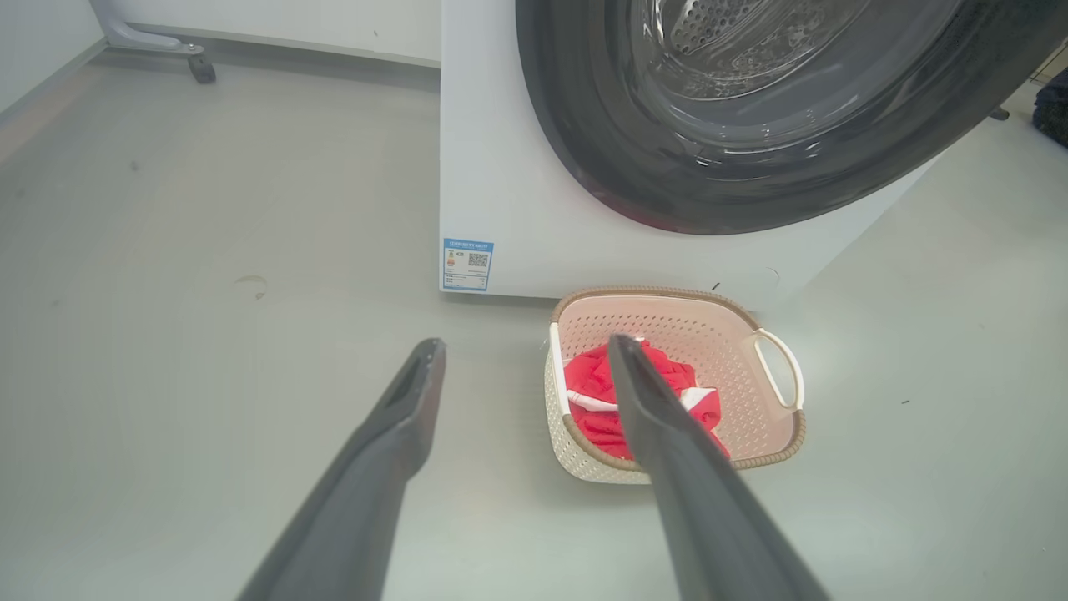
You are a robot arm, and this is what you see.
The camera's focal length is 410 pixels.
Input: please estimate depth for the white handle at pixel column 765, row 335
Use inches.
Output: 20.7 inches.
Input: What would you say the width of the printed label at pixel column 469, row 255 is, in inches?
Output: 2.5 inches.
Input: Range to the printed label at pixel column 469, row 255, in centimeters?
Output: 56.5 centimeters.
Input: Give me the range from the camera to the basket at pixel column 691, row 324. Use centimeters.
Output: 58.8 centimeters.
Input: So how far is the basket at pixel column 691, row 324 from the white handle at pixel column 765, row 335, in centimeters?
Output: 9.7 centimeters.
